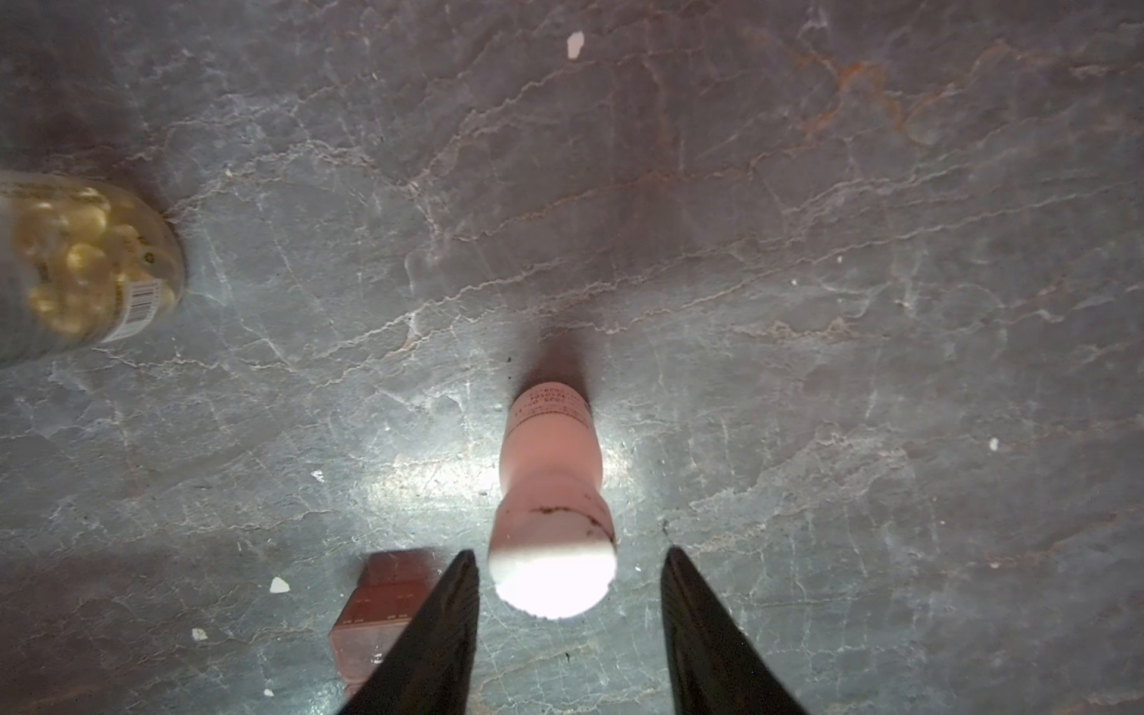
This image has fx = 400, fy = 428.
width of the round white cap: 1.2 inches
3D dist the round white cap at column 550, row 562 to the jar at column 89, row 251: 6.1 inches
depth to the round white cap: 3.8 inches
